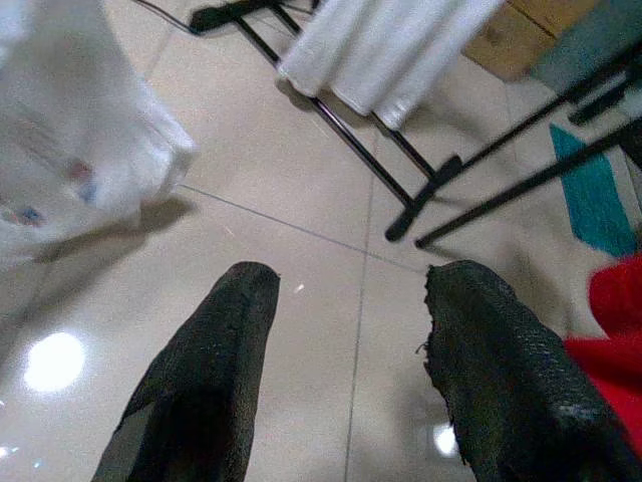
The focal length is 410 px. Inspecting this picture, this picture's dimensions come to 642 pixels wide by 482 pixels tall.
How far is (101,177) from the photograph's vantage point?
52.4 cm

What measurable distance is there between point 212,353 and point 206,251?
0.721 metres

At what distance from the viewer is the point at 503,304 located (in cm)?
7.6

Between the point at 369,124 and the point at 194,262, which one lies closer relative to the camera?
the point at 194,262

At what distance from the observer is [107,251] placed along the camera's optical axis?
675 mm

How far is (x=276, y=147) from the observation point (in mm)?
915

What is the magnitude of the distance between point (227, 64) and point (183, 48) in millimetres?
102

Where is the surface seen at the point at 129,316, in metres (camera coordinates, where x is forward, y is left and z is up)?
(0.655, 0.317, -0.126)

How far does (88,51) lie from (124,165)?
0.167m

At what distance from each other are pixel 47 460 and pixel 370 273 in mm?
643

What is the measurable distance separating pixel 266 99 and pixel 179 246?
431mm

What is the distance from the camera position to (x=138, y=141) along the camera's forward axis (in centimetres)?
54.5

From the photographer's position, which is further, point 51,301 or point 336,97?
point 336,97

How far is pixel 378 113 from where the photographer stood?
1.040 meters

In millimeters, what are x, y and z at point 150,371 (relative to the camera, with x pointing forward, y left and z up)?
(64, 28, -21)

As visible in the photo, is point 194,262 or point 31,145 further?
point 194,262

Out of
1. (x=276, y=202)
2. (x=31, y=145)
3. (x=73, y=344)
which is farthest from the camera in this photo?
(x=276, y=202)

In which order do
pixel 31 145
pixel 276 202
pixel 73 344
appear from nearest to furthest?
pixel 31 145 → pixel 73 344 → pixel 276 202

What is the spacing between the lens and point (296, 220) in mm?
867

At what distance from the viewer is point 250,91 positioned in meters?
0.943

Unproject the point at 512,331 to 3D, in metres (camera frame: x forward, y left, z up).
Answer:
(0.068, -0.032, -0.016)

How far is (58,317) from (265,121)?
0.575 metres

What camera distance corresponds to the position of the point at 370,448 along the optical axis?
76.3cm
